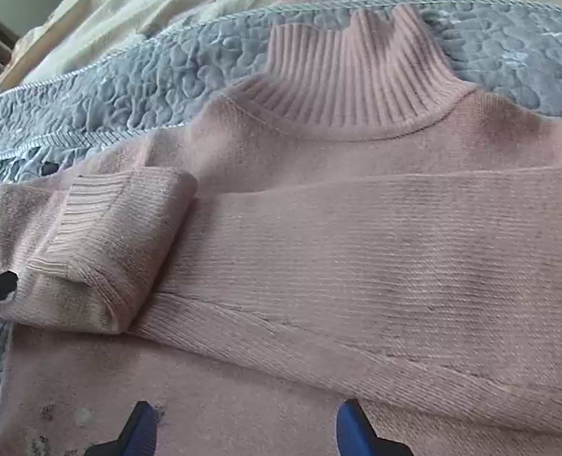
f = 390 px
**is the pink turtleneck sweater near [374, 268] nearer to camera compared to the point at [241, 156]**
yes

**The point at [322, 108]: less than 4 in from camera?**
no

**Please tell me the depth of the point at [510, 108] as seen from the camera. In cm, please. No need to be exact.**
Its depth is about 20 cm.

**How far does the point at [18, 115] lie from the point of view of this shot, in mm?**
495 mm.

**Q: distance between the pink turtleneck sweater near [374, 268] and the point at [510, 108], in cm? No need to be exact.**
About 13 cm.

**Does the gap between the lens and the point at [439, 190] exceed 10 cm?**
yes

